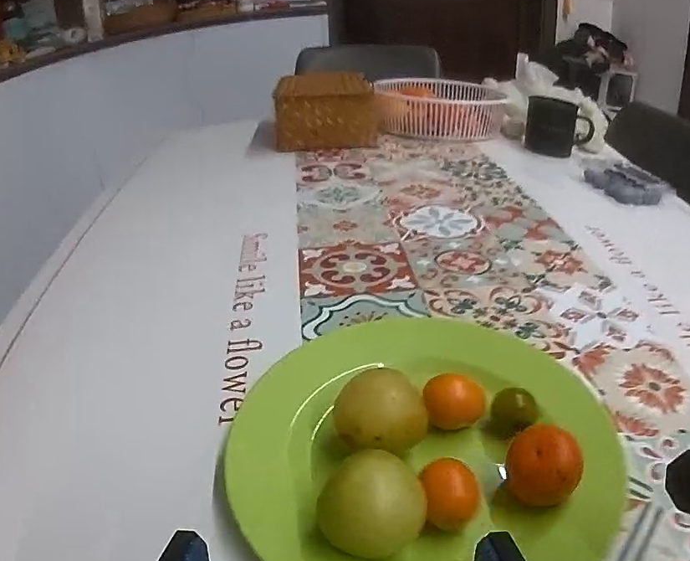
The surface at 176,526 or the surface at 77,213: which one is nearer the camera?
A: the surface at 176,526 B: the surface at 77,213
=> A: the surface at 176,526
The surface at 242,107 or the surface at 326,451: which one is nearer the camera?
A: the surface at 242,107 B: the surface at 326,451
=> B: the surface at 326,451
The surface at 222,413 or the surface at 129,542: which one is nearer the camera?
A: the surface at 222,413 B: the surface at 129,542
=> B: the surface at 129,542
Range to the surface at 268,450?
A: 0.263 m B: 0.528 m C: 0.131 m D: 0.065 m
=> A: 0.263 m
